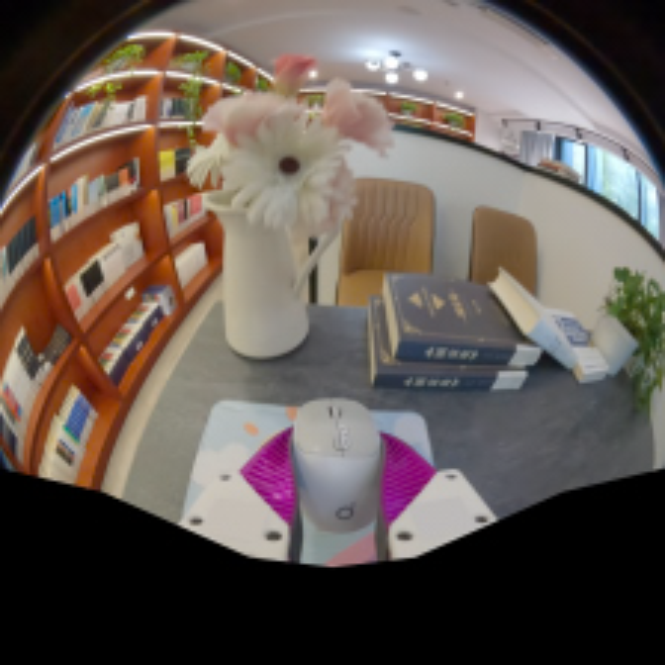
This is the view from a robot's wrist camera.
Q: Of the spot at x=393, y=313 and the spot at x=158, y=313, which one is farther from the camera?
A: Between the spot at x=158, y=313 and the spot at x=393, y=313, the more distant from the lens is the spot at x=158, y=313.
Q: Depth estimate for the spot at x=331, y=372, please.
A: In camera coordinates, the spot at x=331, y=372 has a depth of 0.338 m.
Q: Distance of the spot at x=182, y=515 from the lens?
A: The spot at x=182, y=515 has a depth from the camera of 0.177 m.
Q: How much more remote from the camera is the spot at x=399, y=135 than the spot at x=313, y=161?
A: Relative to the camera, the spot at x=399, y=135 is deeper than the spot at x=313, y=161 by 0.729 m.
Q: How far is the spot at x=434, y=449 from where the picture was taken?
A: From where the picture was taken, the spot at x=434, y=449 is about 0.253 m away.
